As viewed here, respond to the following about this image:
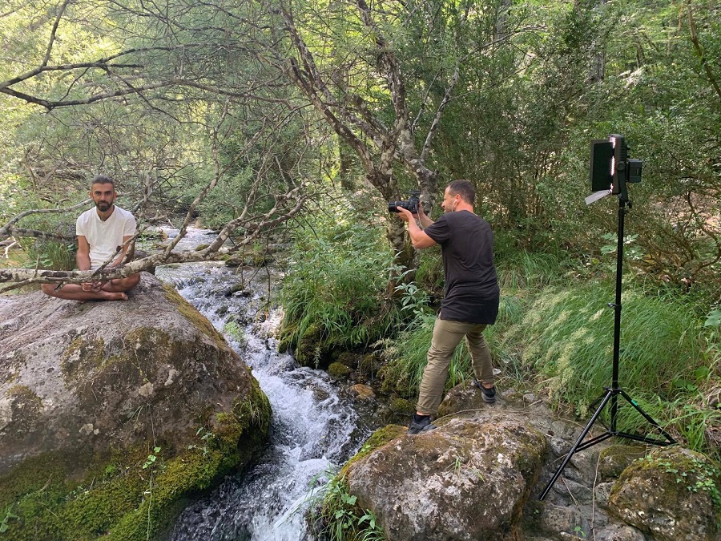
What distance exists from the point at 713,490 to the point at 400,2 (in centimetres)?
593

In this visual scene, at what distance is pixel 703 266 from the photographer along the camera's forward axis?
344cm

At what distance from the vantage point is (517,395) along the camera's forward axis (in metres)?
3.66

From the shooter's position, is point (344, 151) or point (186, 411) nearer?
point (186, 411)

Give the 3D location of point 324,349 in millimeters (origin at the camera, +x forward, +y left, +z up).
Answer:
(5129, 448, -987)

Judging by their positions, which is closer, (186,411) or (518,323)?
(186,411)

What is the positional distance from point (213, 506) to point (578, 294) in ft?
12.4

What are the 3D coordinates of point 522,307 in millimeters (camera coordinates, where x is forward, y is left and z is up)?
(4594, -1826, -415)

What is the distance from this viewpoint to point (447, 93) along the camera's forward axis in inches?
189

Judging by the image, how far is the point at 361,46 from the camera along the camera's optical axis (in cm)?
420

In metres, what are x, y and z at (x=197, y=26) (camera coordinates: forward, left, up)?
(4.87, 1.95, 2.91)

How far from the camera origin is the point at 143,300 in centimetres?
373

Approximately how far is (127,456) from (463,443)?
7.72 ft

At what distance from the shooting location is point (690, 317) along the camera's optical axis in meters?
3.26

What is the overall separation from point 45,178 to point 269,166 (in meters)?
3.86

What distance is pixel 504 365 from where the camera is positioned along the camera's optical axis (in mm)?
4008

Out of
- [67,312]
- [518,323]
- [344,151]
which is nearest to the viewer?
[67,312]

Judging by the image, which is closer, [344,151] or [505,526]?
[505,526]

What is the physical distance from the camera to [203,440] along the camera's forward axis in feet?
10.3

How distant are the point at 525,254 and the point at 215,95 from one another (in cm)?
466

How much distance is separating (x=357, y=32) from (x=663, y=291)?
4.16m

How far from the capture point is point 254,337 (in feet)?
19.0

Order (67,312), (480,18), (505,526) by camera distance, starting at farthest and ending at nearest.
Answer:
(480,18), (67,312), (505,526)
